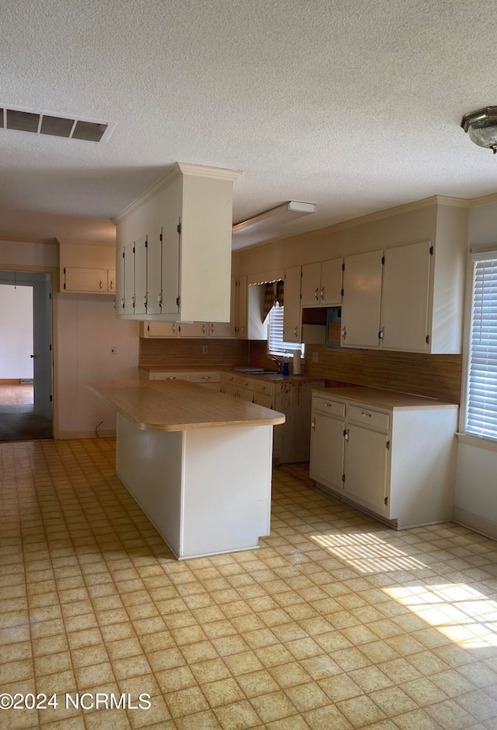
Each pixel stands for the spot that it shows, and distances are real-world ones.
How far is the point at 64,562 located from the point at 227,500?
109 centimetres

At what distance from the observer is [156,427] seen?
10.2 feet

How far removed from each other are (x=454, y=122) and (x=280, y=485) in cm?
347

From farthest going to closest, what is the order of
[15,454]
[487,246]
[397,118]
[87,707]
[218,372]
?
[218,372] → [15,454] → [487,246] → [397,118] → [87,707]

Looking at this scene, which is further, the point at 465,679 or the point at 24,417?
the point at 24,417

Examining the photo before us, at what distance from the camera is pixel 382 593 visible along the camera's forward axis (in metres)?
3.07

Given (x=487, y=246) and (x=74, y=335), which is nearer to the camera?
(x=487, y=246)

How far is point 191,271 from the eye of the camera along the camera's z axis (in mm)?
3472

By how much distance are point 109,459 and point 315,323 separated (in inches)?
106

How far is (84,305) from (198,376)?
1724 mm

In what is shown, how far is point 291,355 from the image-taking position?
6.68m

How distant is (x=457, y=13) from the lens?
5.42 feet

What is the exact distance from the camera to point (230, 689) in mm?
2218

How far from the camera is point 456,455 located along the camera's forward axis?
421 cm

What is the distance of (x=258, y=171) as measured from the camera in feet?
11.3

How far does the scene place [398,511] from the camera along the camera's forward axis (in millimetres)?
4030

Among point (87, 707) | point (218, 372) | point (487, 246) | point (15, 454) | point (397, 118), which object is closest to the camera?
point (87, 707)

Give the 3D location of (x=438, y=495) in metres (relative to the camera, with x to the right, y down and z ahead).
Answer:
(1.48, 1.01, 4.18)

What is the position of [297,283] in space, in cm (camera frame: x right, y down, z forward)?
(52, -88, 579)

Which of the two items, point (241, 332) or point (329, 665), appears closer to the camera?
point (329, 665)

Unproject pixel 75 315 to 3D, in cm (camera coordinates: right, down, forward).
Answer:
(-220, -63, 682)

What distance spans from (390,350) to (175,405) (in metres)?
1.99

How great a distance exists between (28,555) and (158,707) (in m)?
1.71
